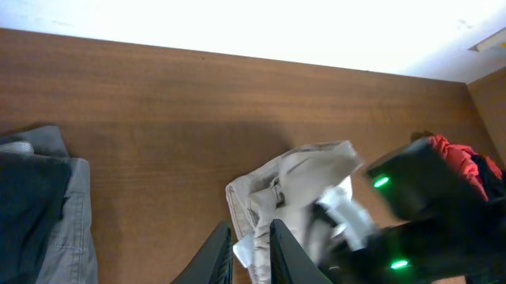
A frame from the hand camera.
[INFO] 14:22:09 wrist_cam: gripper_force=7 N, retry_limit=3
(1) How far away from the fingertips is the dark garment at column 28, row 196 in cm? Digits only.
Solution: 27.7
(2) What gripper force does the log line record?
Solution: 7 N
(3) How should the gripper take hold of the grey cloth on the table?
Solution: Pinch a fabric edge gently
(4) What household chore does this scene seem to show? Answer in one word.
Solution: Laundry
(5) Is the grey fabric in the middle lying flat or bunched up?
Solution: Bunched up
